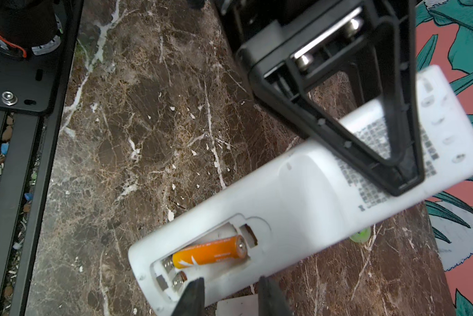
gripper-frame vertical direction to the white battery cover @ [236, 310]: down
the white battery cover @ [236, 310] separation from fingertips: 24 centimetres
